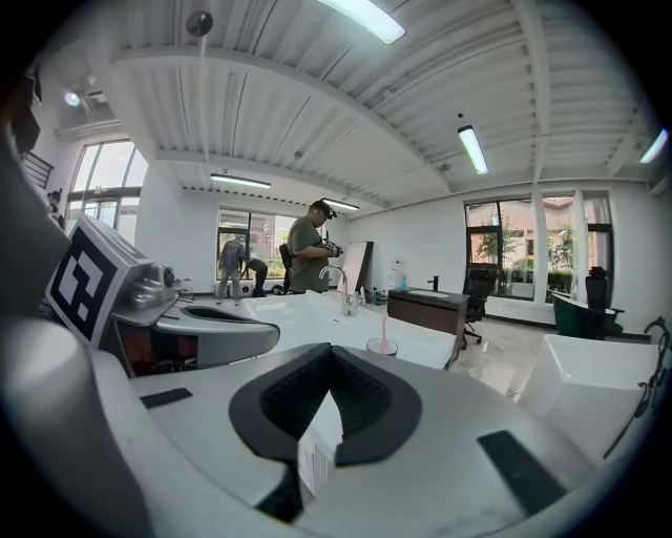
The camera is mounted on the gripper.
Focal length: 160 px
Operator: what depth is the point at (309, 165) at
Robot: 2.58 meters
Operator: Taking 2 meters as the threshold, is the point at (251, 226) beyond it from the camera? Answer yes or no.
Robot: yes
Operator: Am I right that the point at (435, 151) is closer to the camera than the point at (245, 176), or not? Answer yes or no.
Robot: yes
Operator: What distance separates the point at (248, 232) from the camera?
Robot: 4.20 meters
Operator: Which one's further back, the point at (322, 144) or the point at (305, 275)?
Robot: the point at (322, 144)
